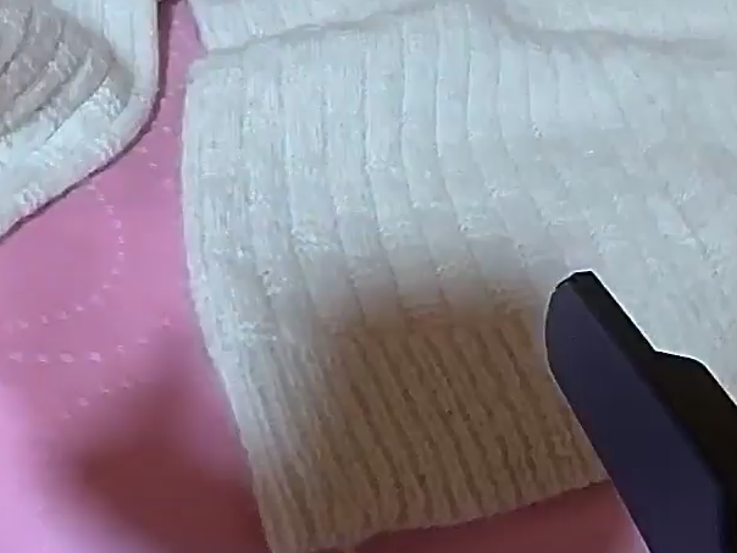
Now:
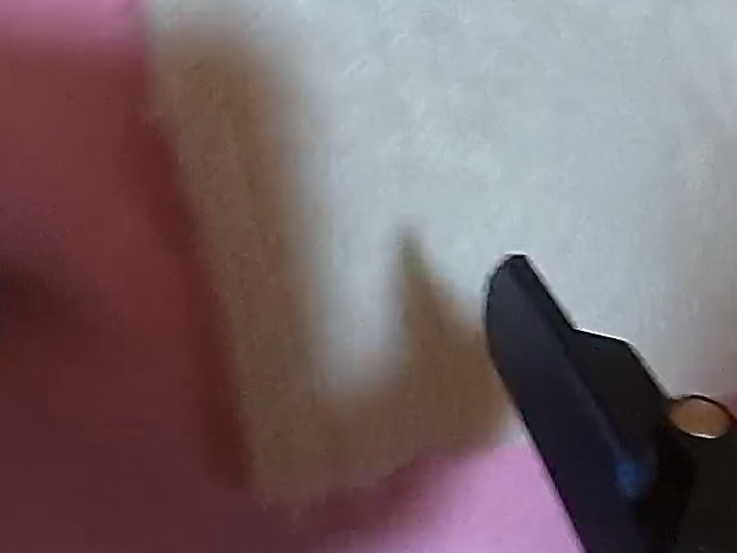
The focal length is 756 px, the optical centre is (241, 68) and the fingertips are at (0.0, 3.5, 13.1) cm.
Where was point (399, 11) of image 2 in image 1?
[396, 225]
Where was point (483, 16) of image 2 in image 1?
[480, 196]
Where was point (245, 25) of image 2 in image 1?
[261, 281]
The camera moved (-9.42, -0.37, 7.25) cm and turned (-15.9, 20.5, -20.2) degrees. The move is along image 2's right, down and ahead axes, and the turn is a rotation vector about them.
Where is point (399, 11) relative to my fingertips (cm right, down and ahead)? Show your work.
Match in image 1: (396, 225)
Lens distortion: small
Corrected for the turn = (396, 225) rotated by (15.9, -20.5, 20.2) degrees = (100, 10)
Parallax in x = 100 − 399 = -299 px
Pixels from centre = 100 − 241 = -141 px
Depth = (focal length × move right − pixels from centre × move ahead) ÷ parallax = (756 × (-9.42) − (-141) × 7.25) ÷ (-299) = (-7121.52 − (-1022.25)) ÷ (-299) = -6099.27 ÷ (-299) = 20.4 cm
Right of the camera = (x − centre x) × depth ÷ focal length = (399 − 241) × 20.4 ÷ 756 = 4.3 cm
Down from the camera = (y − centre y) × depth ÷ focal length = (11 − 68) × 20.4 ÷ 756 = -1.5 cm
Offset = (right, down, depth) − fingertips = (4.3, -1.5, 20.4) − (0.0, 3.5, 13.1) = (4.3, -5.0, 7.3) cm
Between the fingers? no
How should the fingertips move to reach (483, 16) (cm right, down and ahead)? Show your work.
Match in image 1: (480, 196)
Lens distortion: small
Corrected for the turn = (480, 196) rotated by (15.9, -20.5, 20.2) degrees = (185, 10)
Parallax in x = 185 − 483 = -298 px
Pixels from centre = 185 − 241 = -56 px
Depth = (focal length × move right − pixels from centre × move ahead) ÷ parallax = (756 × (-9.42) − (-56) × 7.25) ÷ (-298) = (-7121.52 − (-406)) ÷ (-298) = -6715.52 ÷ (-298) = 22.5 cm
Right of the camera ≈ 7.5 cm
Down from the camera ≈ -1.6 cm
Offset = (right, down, depth) − fingertips = (7.5, -1.6, 22.5) − (0.0, 3.5, 13.1) = (7.5, -5.1, 9.4) cm
Between the fingers? no
